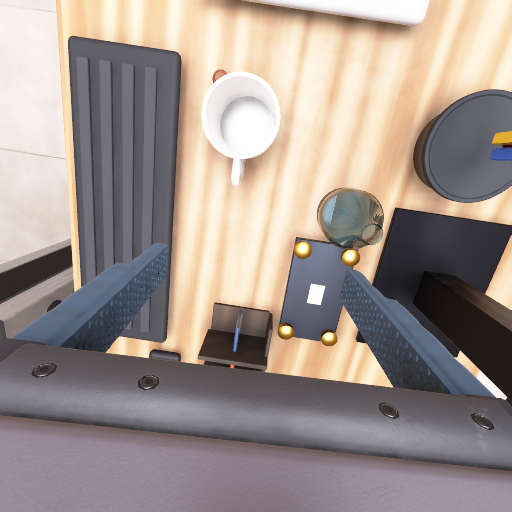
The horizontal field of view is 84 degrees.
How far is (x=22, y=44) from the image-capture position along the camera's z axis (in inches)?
41.20

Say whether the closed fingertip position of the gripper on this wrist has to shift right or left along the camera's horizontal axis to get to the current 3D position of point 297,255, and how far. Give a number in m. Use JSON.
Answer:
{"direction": "right", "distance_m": 0.064}

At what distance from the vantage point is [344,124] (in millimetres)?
406

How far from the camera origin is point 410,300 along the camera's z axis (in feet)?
1.55

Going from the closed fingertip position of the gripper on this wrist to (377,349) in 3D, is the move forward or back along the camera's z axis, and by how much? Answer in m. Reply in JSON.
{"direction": "back", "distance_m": 0.060}

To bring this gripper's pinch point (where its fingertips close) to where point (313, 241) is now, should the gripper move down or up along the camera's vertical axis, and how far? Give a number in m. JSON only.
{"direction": "up", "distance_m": 0.035}

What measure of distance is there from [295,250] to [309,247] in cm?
2.2

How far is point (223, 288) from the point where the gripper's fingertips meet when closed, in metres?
0.30

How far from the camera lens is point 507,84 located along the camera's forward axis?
381 millimetres

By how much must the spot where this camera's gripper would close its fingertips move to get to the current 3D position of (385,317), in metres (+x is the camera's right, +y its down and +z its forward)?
(0.066, 0.020, -0.063)

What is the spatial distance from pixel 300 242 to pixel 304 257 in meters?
0.03

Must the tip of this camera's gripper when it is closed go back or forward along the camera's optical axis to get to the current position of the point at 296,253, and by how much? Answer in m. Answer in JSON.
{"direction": "forward", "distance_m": 0.234}

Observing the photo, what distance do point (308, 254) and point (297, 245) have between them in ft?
0.07

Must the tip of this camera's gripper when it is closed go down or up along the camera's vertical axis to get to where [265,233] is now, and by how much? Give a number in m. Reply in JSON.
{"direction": "up", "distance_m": 0.048}

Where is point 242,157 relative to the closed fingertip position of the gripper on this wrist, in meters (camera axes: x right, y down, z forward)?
(-0.016, -0.128, 0.128)

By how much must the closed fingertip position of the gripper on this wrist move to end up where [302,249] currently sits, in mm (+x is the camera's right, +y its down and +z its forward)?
(71, -22, 230)

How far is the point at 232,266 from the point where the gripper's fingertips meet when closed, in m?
0.28

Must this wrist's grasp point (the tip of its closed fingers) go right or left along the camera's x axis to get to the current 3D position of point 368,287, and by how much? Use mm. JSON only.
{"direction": "right", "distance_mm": 69}

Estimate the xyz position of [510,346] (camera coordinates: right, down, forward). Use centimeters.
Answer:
(25.7, 9.2, 28.7)

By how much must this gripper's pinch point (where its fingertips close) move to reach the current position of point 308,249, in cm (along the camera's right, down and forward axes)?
(8.1, -2.2, 23.0)
